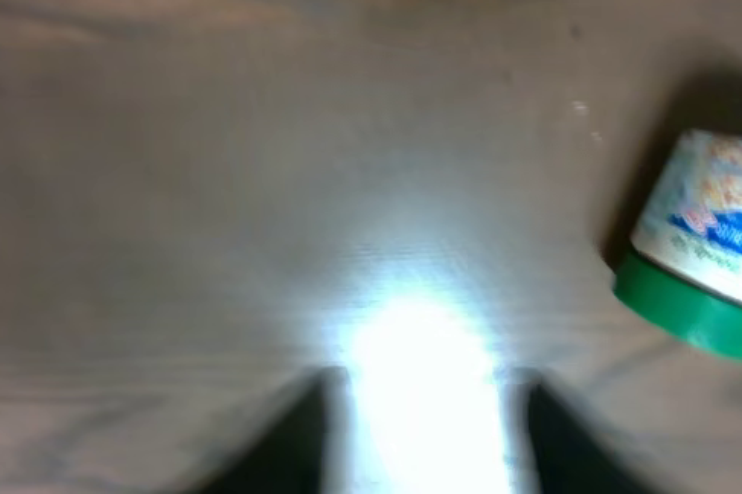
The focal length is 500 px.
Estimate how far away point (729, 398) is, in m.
0.285
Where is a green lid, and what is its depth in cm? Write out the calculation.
Pixel: (709, 320)
Endpoints: (677, 336), (700, 288)
Span in pixels = √((700 − 677)² + (336 − 288)²) = 53 px
Real span ≈ 2.2 cm
Depth = focal length × real span ÷ span in pixels = 500 × 2.2 ÷ 53 = 20.8 cm
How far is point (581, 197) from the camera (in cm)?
25.0
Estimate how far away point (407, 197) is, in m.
0.245
